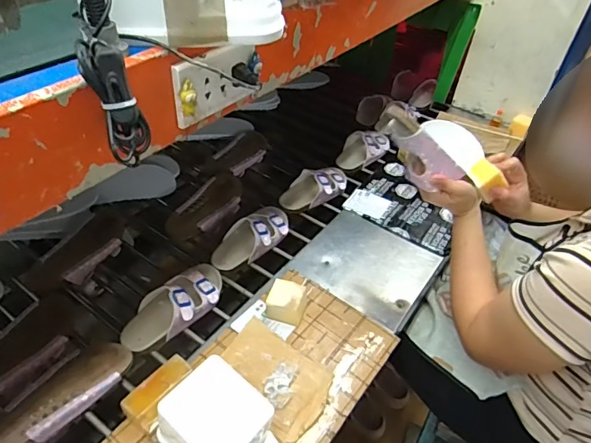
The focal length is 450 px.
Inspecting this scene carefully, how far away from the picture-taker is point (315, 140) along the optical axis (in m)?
1.779

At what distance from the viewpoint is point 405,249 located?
93.2 centimetres

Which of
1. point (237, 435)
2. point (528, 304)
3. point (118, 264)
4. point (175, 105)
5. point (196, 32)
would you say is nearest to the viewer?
point (196, 32)

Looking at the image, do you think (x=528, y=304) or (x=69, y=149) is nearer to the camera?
(x=69, y=149)

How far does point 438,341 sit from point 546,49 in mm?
871

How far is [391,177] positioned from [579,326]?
63.0 centimetres

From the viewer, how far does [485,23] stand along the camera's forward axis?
1.278 meters

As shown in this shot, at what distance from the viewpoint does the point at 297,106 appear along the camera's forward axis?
69.73 inches

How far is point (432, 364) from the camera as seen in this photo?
0.833 m

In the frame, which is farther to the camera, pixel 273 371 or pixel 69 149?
pixel 273 371

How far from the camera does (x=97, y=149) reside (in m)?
0.411

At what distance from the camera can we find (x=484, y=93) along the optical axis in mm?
1385

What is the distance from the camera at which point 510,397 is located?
748 mm

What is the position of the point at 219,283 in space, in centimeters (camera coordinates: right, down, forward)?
(-14.7, 11.9, 85.9)

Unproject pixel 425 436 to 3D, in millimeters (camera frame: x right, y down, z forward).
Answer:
(336, 555, 1151)

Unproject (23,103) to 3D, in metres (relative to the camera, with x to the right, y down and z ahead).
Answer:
(-0.205, -0.089, 0.337)

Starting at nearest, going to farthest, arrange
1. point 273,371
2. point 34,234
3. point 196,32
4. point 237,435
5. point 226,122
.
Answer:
1. point 196,32
2. point 237,435
3. point 273,371
4. point 34,234
5. point 226,122

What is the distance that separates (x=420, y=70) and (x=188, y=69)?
1473 mm

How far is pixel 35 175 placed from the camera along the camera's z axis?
37.1 cm

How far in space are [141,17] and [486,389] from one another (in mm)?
763

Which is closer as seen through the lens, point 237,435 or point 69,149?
point 69,149

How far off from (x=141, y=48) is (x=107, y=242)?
581 millimetres

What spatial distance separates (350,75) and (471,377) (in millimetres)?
1185
